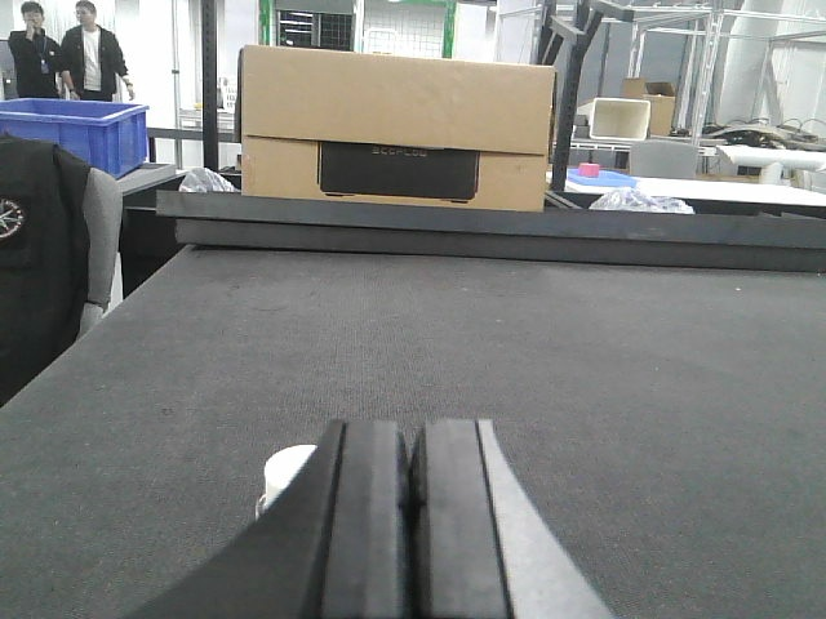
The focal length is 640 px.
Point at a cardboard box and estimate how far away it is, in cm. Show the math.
Location: (394, 123)
Endpoints: (237, 119), (549, 140)
Apparent span = sqrt((549 - 237)**2 + (140 - 119)**2) = 313 px
Physical span ~ 48.9 cm
Distance from the camera = focal length * physical span / apparent span = 640 * 48.9 / 313 = 100.0 cm
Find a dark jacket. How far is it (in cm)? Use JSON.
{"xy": [40, 258], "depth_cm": 95.6}
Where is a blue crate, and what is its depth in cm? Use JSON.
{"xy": [70, 128], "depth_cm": 118.4}
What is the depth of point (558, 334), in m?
0.68
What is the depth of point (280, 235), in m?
0.92
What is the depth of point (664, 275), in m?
0.93
